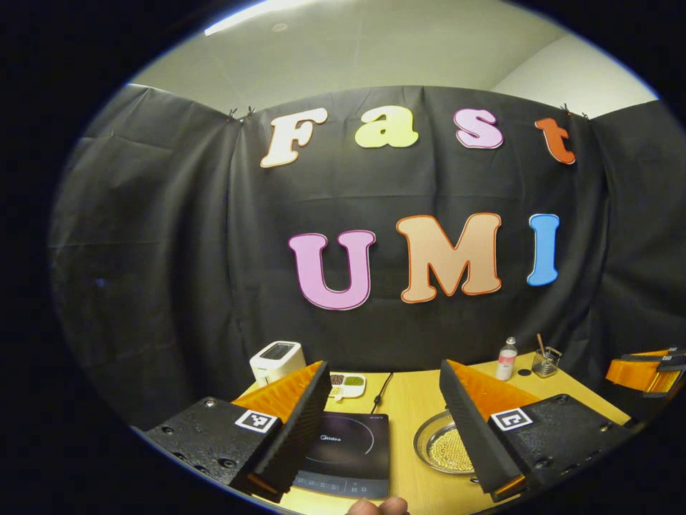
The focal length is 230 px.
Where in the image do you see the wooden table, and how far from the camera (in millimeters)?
(409,412), 469 millimeters

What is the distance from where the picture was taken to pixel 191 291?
0.66m

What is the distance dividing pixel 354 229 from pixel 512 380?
784mm

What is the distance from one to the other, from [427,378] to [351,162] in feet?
2.85

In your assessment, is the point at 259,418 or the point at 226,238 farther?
the point at 226,238

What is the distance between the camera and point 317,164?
73.4 cm

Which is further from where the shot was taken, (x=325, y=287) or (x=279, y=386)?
(x=325, y=287)

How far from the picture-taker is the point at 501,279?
1.985 feet

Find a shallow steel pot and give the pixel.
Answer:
(440, 447)

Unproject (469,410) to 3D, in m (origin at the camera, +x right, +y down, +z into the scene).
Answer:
(0.051, 0.078, 0.067)

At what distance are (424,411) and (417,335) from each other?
0.958 ft

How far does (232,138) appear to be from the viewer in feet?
2.79

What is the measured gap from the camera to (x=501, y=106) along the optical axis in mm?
532

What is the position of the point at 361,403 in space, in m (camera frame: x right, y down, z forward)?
(0.031, 0.482, 0.538)

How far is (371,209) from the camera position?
68.7 centimetres

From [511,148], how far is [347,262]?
0.74 meters

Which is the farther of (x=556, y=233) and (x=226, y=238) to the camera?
(x=226, y=238)

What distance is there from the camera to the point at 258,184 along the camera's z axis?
799 mm

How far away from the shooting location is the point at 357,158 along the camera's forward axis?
2.285ft

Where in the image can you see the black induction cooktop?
(348, 450)
